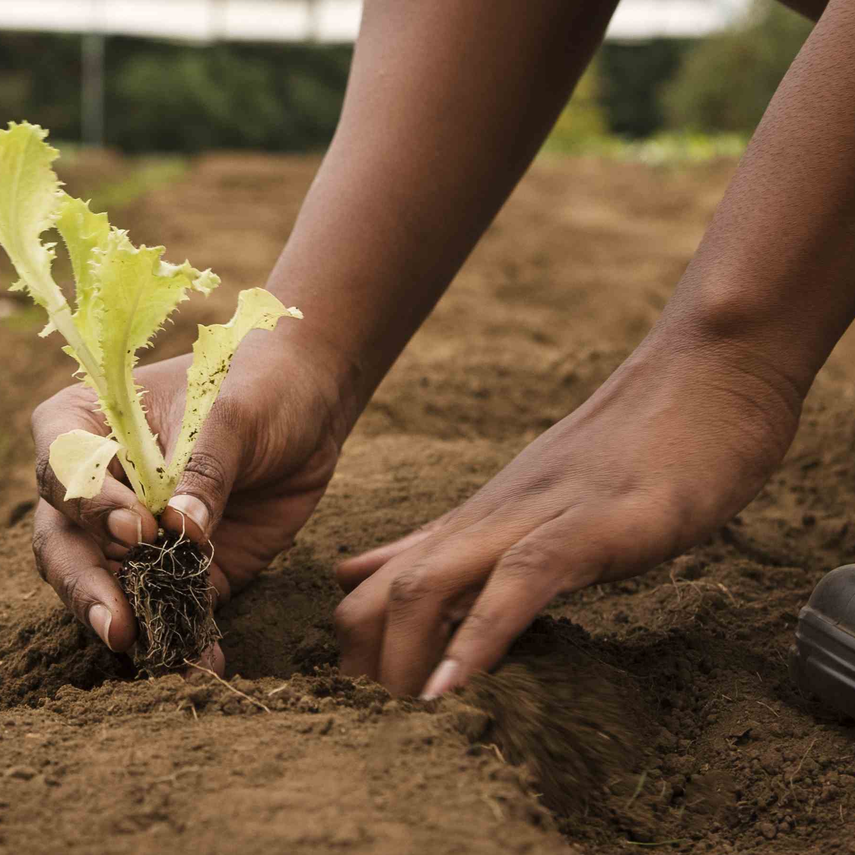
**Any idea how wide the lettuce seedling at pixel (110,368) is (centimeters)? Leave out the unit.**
8.3

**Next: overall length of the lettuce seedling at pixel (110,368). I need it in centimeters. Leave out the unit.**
16.0

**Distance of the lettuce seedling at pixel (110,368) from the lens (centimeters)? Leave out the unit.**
61.3

